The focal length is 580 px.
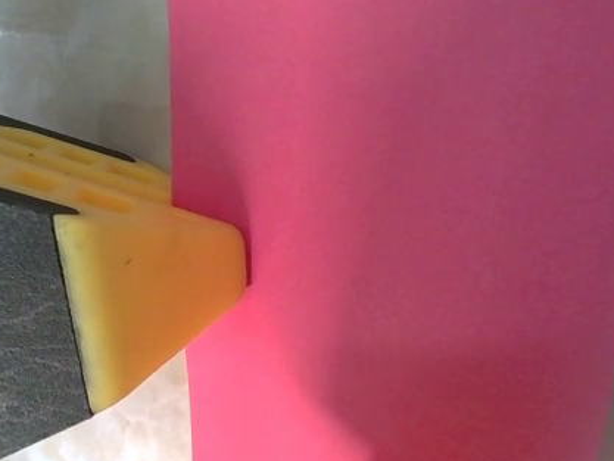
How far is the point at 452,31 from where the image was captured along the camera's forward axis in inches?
3.75

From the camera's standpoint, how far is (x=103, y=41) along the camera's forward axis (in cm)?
14.4

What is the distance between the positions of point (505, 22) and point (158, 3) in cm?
7.7

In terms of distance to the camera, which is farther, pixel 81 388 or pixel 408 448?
pixel 408 448

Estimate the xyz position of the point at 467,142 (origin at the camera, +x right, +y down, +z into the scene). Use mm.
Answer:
(26, -14, 96)

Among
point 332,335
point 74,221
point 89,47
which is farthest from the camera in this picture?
point 89,47

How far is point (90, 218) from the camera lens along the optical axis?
0.250 feet

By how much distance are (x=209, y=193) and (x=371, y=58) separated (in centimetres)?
4.8

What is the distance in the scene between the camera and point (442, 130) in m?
0.099

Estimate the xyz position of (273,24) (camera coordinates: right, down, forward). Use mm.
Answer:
(-7, -39, 114)

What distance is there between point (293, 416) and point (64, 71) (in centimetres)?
10.8

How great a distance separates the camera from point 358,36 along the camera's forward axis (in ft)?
0.343

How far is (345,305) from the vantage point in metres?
0.114

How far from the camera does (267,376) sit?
129mm

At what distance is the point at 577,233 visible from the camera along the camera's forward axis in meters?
0.089

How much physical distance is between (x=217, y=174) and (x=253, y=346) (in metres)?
0.039

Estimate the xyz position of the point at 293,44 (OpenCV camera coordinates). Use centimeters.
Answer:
(-0.3, -3.5, 11.2)

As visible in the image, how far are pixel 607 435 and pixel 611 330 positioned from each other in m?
0.018

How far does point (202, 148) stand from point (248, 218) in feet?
0.064

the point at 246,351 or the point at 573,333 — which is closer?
the point at 573,333

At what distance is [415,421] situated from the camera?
0.109 metres

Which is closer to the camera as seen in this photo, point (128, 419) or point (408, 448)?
point (408, 448)

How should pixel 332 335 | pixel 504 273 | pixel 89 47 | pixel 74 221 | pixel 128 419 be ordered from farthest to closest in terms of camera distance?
1. pixel 128 419
2. pixel 89 47
3. pixel 332 335
4. pixel 504 273
5. pixel 74 221
